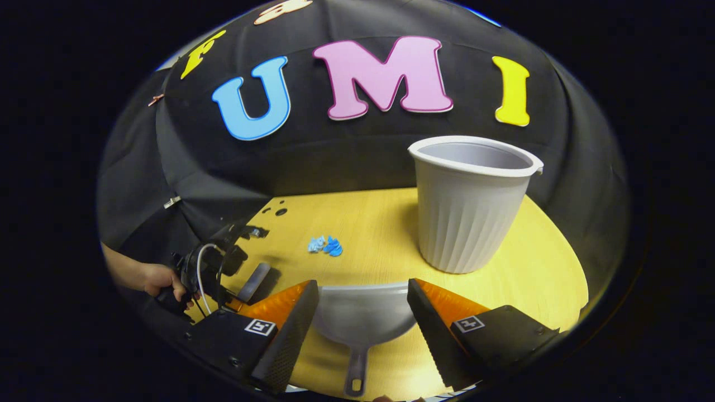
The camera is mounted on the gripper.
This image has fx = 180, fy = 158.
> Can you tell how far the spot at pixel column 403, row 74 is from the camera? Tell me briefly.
Depth: 30.5 cm.
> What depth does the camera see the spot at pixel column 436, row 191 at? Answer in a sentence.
It's about 22.8 cm away.
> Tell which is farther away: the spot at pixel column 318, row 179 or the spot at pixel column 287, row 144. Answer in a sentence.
The spot at pixel column 318, row 179, it's more distant.
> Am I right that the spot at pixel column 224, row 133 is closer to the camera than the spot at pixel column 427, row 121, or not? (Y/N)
N
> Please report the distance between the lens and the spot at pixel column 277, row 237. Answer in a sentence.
It's roughly 51.0 cm from the lens.
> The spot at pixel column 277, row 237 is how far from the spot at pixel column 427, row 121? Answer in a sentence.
I get 56.9 cm.
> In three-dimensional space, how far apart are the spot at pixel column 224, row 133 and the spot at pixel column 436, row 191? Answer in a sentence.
It's about 67.7 cm.
